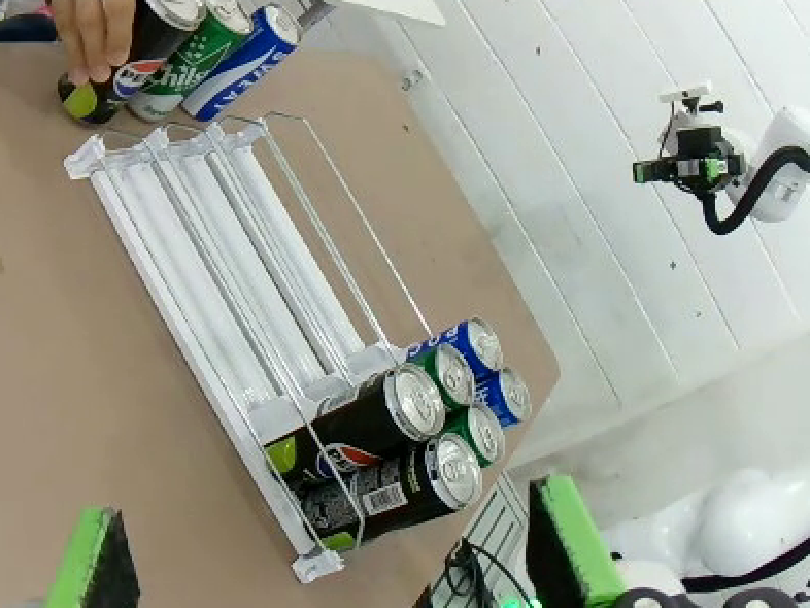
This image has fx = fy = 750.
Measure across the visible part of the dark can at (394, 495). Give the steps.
Real span ≈ 4.9 cm
Edges: (381, 463), (407, 526)
Span in pixels = √((407 - 381)² + (526 - 463)²) = 68 px
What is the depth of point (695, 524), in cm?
89.1
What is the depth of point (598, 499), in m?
2.154
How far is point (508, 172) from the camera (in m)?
2.106
